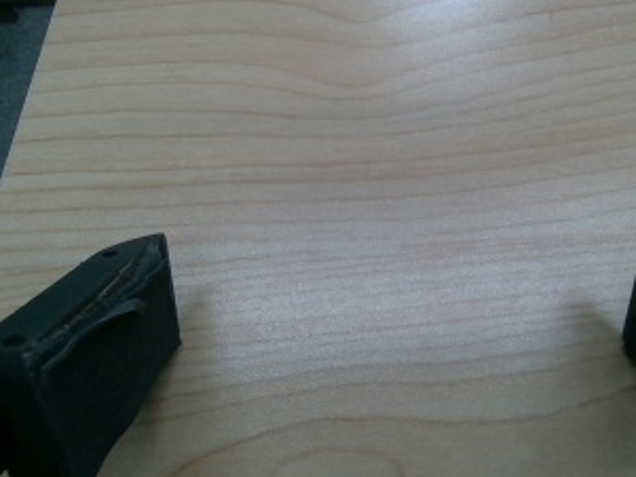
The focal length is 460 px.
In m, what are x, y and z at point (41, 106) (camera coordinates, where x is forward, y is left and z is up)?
(0.172, 0.098, 0.047)

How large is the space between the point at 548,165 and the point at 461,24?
0.068 m

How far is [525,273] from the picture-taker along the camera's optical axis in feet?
0.420

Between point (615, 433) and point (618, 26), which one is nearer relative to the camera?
point (615, 433)

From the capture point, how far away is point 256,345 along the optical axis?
5.00 inches

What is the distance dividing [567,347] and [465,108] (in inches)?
3.32

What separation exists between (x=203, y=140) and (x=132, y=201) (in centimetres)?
3.1

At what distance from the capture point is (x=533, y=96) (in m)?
0.155

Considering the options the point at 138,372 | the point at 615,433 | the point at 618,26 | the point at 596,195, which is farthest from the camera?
the point at 618,26

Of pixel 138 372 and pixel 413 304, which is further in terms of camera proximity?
pixel 413 304

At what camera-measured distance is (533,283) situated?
126 millimetres

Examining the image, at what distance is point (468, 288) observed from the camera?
0.419 ft

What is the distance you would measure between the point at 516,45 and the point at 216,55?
0.112 meters

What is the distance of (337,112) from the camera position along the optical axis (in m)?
0.158

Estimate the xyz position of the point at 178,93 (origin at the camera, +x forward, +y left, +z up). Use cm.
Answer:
(16.8, 4.9, 5.2)

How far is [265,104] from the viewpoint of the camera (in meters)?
0.163

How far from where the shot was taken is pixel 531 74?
0.159 metres

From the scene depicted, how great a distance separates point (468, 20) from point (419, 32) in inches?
0.80

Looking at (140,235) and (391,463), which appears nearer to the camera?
(391,463)

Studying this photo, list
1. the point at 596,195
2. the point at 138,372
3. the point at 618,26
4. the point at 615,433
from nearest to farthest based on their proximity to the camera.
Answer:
the point at 138,372
the point at 615,433
the point at 596,195
the point at 618,26

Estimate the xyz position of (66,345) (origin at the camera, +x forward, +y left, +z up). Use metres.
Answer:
(0.067, 0.036, -0.015)

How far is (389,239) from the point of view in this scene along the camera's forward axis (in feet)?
0.447

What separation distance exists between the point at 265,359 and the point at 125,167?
81 millimetres
